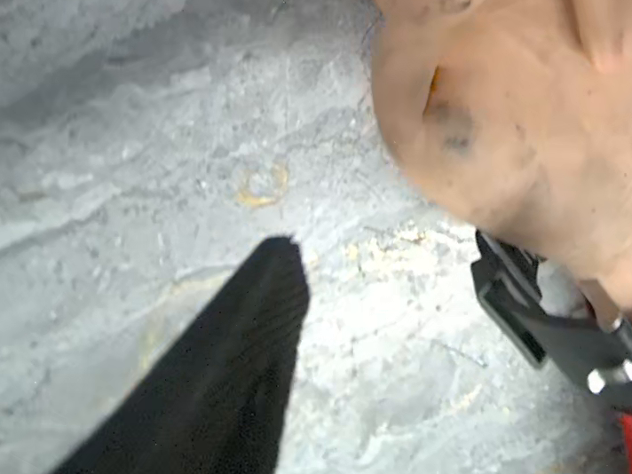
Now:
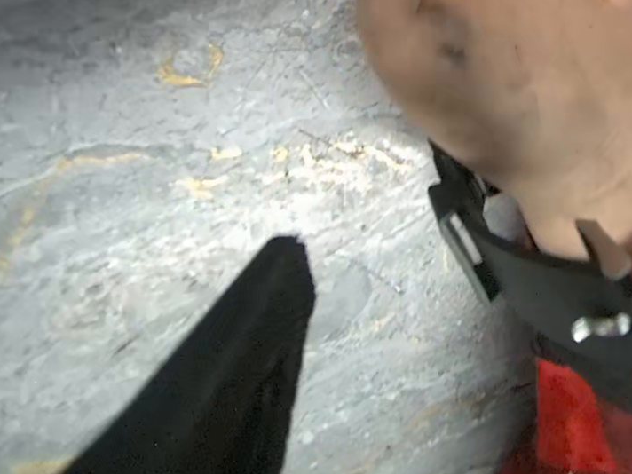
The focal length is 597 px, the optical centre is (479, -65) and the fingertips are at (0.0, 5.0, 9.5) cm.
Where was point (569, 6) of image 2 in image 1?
[565, 79]
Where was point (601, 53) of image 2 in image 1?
[603, 115]
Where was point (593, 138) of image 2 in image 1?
[609, 196]
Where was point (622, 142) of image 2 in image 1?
out of view
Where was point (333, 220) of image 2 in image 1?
[408, 305]
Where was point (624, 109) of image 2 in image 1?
out of view
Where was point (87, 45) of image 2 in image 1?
[178, 186]
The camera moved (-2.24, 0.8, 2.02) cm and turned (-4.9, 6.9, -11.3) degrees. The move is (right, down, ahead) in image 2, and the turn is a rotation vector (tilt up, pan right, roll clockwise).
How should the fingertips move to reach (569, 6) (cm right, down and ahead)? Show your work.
Same point in image 1: (565, 79)
Lens distortion: small
Corrected for the turn = (565, 79) rotated by (4.9, -6.9, 11.3) degrees = (468, 32)
Shift in x = 468 - 569 = -101 px
Pixels from centre = 468 - 479 = -11 px
Depth = (focal length · move right - pixels from centre · move ahead) / shift = (597 · (-2.24) - (-11) · 2.02) / (-101) = (-1337.28 - (-22.22)) / (-101) = -1315.06 / (-101) = 13.0 cm
Right of the camera = (x - centre x) · depth / focal length = (569 - 479) · 13.0 / 597 = 2.0 cm
Down from the camera = (y - centre y) · depth / focal length = (6 - (-65)) · 13.0 / 597 = 1.5 cm
Offset = (right, down, depth) - fingertips = (2.0, 1.5, 13.0) - (0.0, 5.0, 9.5) = (2.0, -3.5, 3.5) cm
Would the fingertips close on that exact spot? no
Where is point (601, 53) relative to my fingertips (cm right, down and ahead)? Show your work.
Same point in image 1: (603, 115)
Lens distortion: small
Corrected for the turn = (603, 115) rotated by (4.9, -6.9, 11.3) degrees = (497, 72)
Shift in x = 497 - 601 = -104 px
Pixels from centre = 497 - 479 = 18 px
Depth = (focal length · move right - pixels from centre · move ahead) / shift = (597 · (-2.24) - 18 · 2.02) / (-104) = (-1337.28 - 36.36) / (-104) = -1373.64 / (-104) = 13.2 cm
Right of the camera = (x - centre x) · depth / focal length = (601 - 479) · 13.2 / 597 = 2.7 cm
Down from the camera = (y - centre y) · depth / focal length = (53 - (-65)) · 13.2 / 597 = 2.6 cm
Offset = (right, down, depth) - fingertips = (2.7, 2.6, 13.2) - (0.0, 5.0, 9.5) = (2.7, -2.4, 3.7) cm
Would the fingertips close on that exact spot? no
